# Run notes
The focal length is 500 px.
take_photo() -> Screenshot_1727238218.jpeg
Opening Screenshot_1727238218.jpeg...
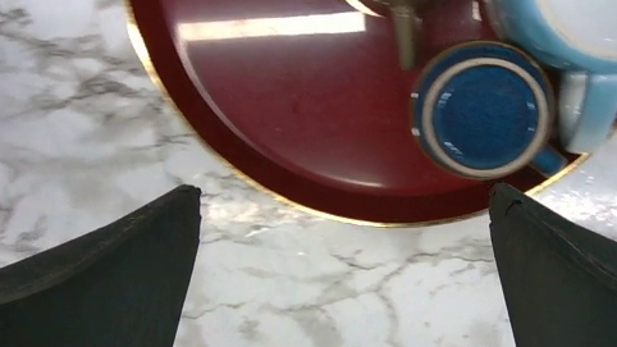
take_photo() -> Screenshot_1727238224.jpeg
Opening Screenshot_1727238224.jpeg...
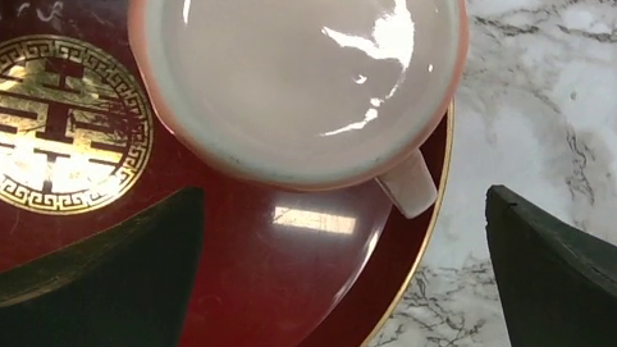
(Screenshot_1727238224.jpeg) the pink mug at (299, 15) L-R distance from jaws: Left by 0.8 cm
